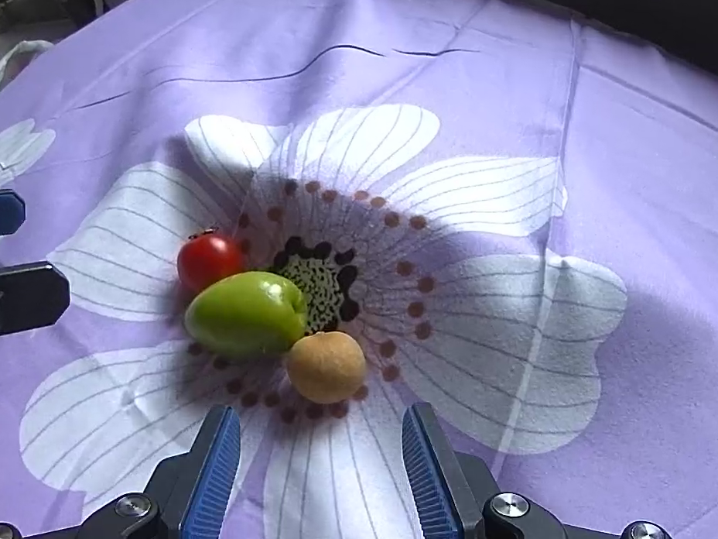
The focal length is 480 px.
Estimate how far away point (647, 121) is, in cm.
24.3
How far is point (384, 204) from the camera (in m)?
0.183
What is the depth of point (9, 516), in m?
0.137
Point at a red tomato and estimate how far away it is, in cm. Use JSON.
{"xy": [209, 255], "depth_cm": 18.9}
